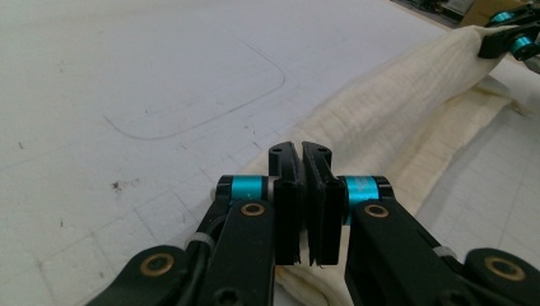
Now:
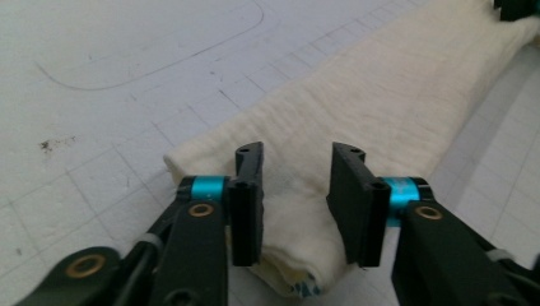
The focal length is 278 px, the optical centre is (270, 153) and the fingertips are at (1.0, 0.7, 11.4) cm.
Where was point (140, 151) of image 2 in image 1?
[192, 192]
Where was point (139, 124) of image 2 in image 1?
[189, 169]
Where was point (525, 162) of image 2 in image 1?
[512, 210]
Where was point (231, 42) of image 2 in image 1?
[259, 101]
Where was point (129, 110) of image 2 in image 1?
[180, 157]
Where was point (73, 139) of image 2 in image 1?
[137, 181]
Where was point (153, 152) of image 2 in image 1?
[202, 194]
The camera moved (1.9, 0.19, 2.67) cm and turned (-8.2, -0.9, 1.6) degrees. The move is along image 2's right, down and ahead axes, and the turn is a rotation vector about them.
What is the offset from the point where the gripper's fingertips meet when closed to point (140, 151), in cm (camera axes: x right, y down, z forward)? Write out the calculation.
Match in image 1: (192, 192)
Lens distortion: small
Corrected for the turn = (192, 192) rotated by (8.2, 0.9, -1.6) degrees = (198, 154)
Disparity in x = 198 - 140 = 58 px
Pixels from centre = 198 - 270 = -72 px
Depth = (focal length * move right - pixels from centre * move ahead) / disparity = (278 * 1.9 - (-72) * 2.67) / 58 = (528.2 - (-192.24)) / 58 = 720.44 / 58 = 12.4 cm
Right of the camera = (x - centre x) * depth / focal length = (140 - 270) * 12.4 / 278 = -5.8 cm
Down from the camera = (y - centre y) * depth / focal length = (151 - 153) * 12.4 / 278 = -0.1 cm
From the fingertips = (right, down, depth) - fingertips = (-5.8, -0.1, 12.4) - (1.0, 0.7, 11.4) = (-6.8, -0.8, 1.0) cm
Would the fingertips close on that exact spot? no
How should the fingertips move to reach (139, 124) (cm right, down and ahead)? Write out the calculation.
Match in image 1: (189, 169)
Lens distortion: small
Corrected for the turn = (189, 169) rotated by (8.2, 0.9, -1.6) degrees = (194, 131)
Disparity in x = 194 - 139 = 55 px
Pixels from centre = 194 - 270 = -76 px
Depth = (focal length * move right - pixels from centre * move ahead) / disparity = (278 * 1.9 - (-76) * 2.67) / 55 = (528.2 - (-202.92)) / 55 = 731.12 / 55 = 13.3 cm
Right of the camera = (x - centre x) * depth / focal length = (139 - 270) * 13.3 / 278 = -6.3 cm
Down from the camera = (y - centre y) * depth / focal length = (124 - 153) * 13.3 / 278 = -1.4 cm
From the fingertips = (right, down, depth) - fingertips = (-6.3, -1.4, 13.3) - (1.0, 0.7, 11.4) = (-7.3, -2.1, 1.9) cm
Would the fingertips close on that exact spot? no
